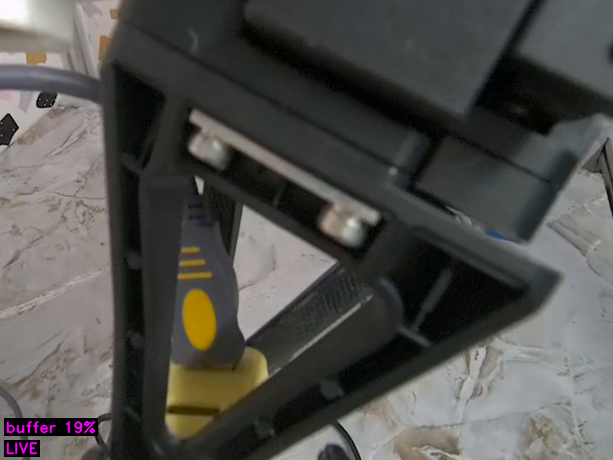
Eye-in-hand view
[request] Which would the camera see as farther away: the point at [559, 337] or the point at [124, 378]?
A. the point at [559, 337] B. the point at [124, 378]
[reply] A. the point at [559, 337]
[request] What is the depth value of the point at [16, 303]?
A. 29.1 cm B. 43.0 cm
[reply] B. 43.0 cm
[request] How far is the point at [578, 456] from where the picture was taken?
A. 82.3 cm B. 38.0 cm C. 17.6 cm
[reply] B. 38.0 cm
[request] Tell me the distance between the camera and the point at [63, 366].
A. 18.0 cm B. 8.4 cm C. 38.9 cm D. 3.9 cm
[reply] C. 38.9 cm
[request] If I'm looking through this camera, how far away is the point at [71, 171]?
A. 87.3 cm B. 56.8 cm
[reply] B. 56.8 cm
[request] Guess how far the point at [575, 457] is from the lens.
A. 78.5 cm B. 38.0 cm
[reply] B. 38.0 cm
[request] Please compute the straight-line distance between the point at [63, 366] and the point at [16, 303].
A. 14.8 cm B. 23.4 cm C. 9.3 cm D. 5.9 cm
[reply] C. 9.3 cm
